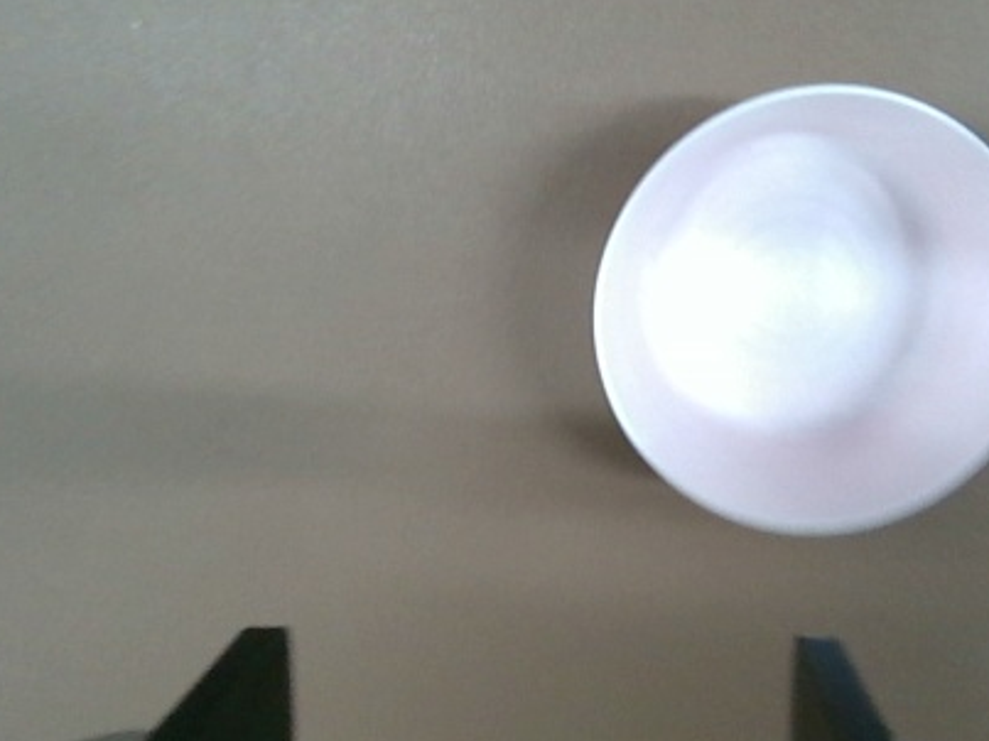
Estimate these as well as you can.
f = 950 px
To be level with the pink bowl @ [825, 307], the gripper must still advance 5.6 in.
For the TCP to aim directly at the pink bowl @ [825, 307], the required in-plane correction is 3.2 in to the right and 2.4 in up.
